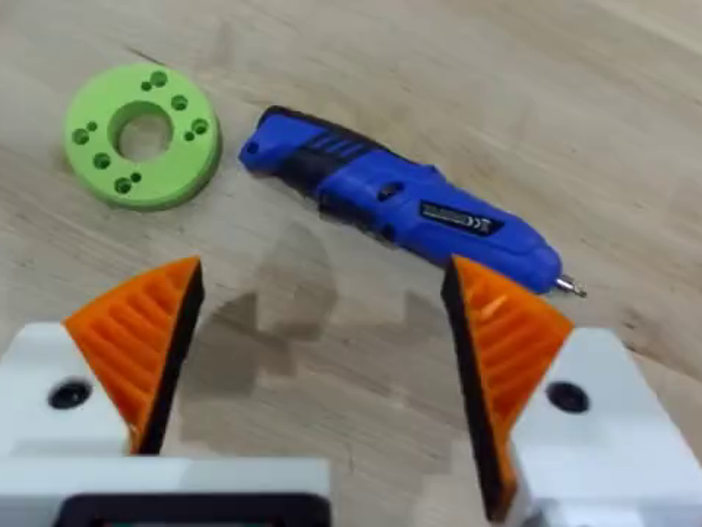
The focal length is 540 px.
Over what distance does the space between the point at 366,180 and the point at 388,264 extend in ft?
0.217

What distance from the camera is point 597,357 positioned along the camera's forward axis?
0.347ft

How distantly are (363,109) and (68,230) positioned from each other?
0.611 feet

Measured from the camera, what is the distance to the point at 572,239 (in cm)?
34.4

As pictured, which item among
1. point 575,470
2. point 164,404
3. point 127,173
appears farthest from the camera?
point 127,173

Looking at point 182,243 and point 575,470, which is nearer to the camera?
point 575,470

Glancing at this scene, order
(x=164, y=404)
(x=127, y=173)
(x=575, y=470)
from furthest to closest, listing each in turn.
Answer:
(x=127, y=173) → (x=164, y=404) → (x=575, y=470)

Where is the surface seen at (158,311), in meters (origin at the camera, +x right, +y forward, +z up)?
(-0.045, 0.121, -0.011)

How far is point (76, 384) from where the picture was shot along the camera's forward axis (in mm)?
93

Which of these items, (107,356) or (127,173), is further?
(127,173)

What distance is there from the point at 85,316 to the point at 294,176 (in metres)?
0.189

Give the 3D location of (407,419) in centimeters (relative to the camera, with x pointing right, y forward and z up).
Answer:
(3.4, 33.7, -9.7)

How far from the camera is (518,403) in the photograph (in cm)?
10.3

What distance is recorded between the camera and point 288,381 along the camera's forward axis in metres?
0.323

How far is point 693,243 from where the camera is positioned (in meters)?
0.356

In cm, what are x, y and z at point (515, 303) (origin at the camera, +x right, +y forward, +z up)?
(3.8, 12.6, -0.9)

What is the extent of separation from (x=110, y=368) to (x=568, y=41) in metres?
0.330

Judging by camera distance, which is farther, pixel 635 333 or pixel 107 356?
pixel 635 333

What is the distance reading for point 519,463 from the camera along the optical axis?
0.294ft

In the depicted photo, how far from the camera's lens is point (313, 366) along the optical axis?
325 millimetres

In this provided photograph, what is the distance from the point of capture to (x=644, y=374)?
0.359 meters

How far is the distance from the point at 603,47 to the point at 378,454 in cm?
28.5

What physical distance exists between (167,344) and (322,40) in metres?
0.249
